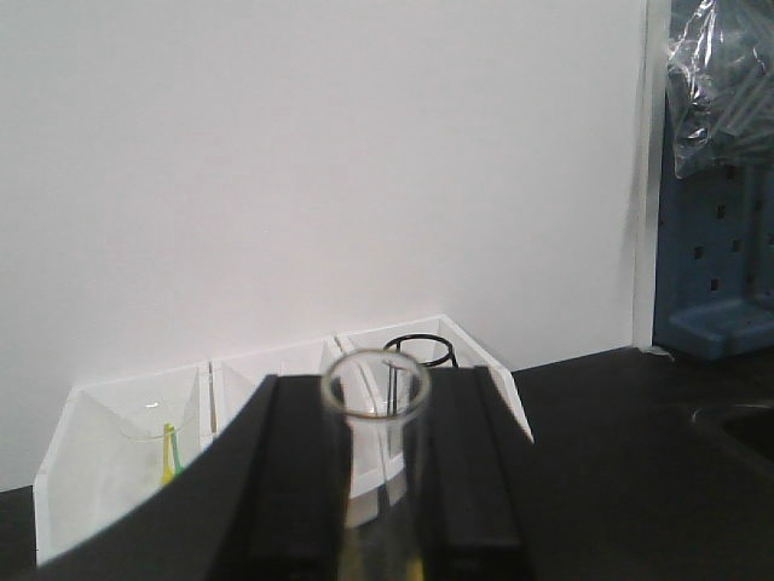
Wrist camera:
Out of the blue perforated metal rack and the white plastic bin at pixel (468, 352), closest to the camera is the white plastic bin.
